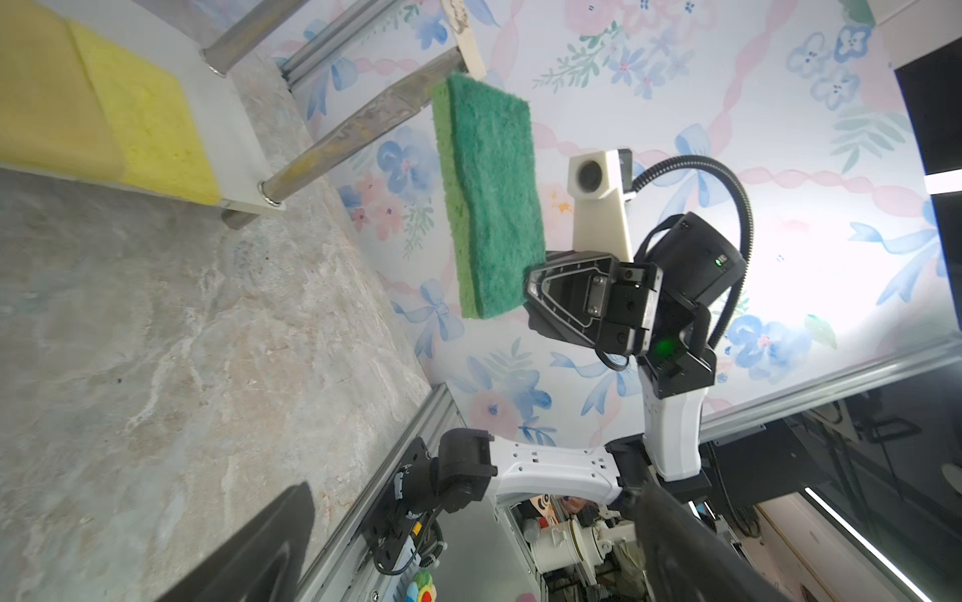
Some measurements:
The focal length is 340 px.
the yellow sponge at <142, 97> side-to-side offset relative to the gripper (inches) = 10.8 to the left
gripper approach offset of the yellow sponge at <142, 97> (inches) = 10.7
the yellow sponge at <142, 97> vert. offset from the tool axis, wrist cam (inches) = 4.3 up
